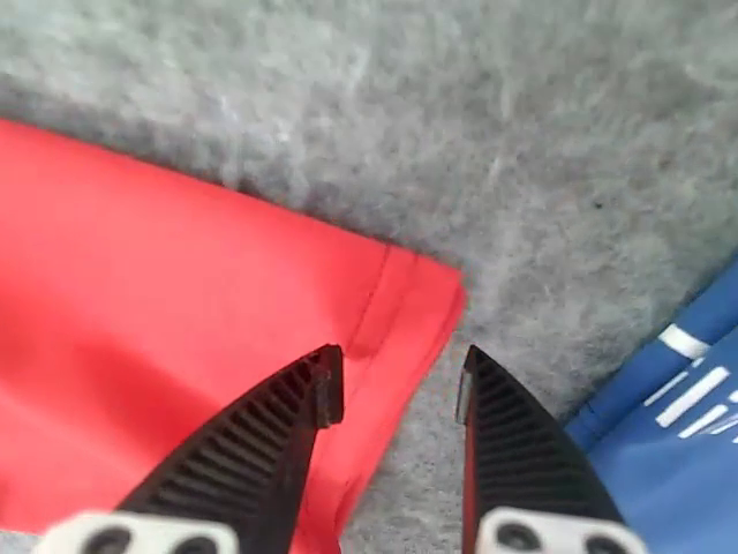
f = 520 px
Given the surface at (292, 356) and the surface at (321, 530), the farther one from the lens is the surface at (321, 530).
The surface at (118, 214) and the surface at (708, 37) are 13.6 cm apart.
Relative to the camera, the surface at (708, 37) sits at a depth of 10.4 cm.
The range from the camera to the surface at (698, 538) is 14.2 cm.
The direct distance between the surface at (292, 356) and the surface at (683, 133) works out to 10.8 cm.
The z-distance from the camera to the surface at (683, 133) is 11.4 cm.
